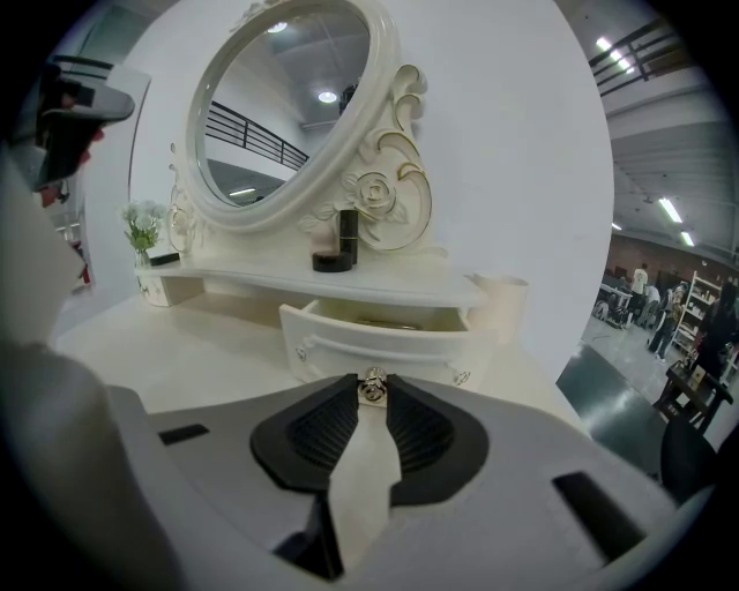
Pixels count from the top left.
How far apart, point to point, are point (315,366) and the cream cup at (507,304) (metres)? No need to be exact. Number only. 0.22
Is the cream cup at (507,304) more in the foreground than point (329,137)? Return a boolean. true
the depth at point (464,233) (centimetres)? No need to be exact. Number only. 25
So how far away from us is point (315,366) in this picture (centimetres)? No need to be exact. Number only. 13
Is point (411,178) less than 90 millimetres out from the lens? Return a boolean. false
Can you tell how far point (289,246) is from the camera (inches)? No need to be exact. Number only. 11
